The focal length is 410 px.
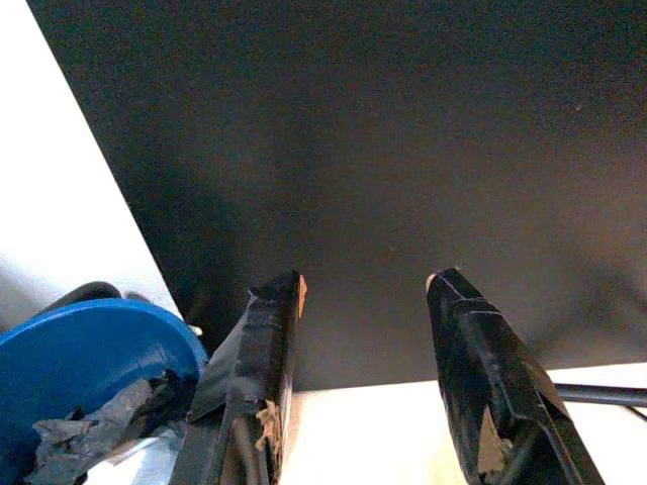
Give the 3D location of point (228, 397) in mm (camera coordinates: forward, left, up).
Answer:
(64, 15, -25)

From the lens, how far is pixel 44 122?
18.77 inches

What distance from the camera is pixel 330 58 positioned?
0.305 m

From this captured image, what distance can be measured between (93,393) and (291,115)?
550 mm

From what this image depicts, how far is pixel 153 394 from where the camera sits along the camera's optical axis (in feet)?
1.679

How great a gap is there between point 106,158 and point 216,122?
10.7 centimetres

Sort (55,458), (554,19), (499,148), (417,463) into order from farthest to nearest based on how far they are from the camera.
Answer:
(417,463)
(55,458)
(499,148)
(554,19)

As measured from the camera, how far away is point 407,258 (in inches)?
18.18

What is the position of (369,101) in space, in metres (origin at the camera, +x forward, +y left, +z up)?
(0.330, -0.037, 0.110)

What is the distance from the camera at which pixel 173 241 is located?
433mm

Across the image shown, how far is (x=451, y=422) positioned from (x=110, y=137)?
1.161 feet

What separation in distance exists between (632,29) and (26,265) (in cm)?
79.9

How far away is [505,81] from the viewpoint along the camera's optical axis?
1.061 ft

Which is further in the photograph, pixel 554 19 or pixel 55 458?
pixel 55 458

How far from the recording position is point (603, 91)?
33.5 centimetres

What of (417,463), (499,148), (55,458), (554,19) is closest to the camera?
(554,19)

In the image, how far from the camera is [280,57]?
303mm

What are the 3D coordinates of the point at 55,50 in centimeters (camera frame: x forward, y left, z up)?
(29.5, 19.4, 13.6)

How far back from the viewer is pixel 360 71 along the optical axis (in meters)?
0.312

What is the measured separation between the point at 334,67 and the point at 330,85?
1.5 centimetres

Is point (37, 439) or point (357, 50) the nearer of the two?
point (357, 50)

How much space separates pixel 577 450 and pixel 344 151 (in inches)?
12.63

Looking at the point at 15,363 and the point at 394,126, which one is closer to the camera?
the point at 394,126
